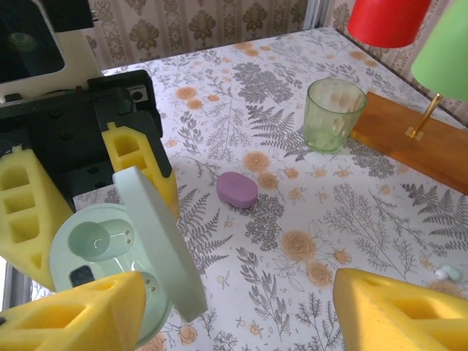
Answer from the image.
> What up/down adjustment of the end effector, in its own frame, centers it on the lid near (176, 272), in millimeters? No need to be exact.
10 up
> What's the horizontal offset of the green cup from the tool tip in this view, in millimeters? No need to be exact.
157 to the right
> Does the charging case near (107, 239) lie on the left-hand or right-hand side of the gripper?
left
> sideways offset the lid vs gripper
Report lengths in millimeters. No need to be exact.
19 to the left
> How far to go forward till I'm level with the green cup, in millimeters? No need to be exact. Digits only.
381
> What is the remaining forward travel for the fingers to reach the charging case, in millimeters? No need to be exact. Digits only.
30
